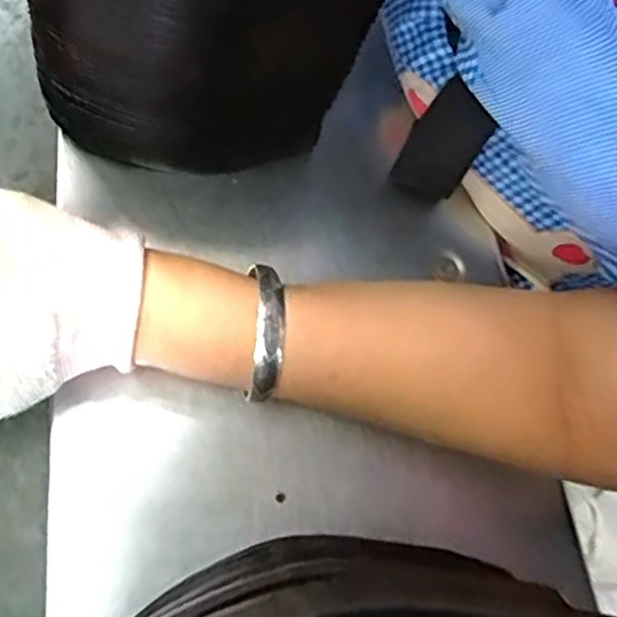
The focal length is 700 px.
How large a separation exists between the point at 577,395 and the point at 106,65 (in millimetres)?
235

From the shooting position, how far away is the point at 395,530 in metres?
0.352

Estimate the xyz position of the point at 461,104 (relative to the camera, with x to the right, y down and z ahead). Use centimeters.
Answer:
(6.9, -9.4, 32.2)

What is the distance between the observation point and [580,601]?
34.8cm

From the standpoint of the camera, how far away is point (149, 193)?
37.6cm

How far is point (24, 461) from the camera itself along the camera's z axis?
345 mm

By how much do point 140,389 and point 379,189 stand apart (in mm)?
173

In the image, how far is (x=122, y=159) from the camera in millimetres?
376

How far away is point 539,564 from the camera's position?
0.362 metres

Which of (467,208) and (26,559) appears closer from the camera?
(26,559)

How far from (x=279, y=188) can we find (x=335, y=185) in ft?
0.109

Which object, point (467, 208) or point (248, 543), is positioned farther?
point (467, 208)

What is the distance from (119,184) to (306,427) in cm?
16.1

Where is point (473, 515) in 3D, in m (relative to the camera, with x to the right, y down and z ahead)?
(0.070, 0.088, 0.357)

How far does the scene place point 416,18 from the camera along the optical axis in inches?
14.03

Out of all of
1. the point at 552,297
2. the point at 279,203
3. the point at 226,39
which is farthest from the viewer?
the point at 279,203

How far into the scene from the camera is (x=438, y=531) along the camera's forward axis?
35.4 cm

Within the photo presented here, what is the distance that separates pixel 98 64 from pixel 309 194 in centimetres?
14.8

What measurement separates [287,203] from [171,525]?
0.172 m

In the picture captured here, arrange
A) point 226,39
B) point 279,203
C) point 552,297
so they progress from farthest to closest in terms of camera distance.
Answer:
point 279,203
point 552,297
point 226,39

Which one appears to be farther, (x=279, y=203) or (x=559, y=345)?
(x=279, y=203)

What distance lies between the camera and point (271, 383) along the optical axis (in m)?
0.314

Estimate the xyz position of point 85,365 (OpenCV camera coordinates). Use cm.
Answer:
(-10.0, 2.4, 31.1)
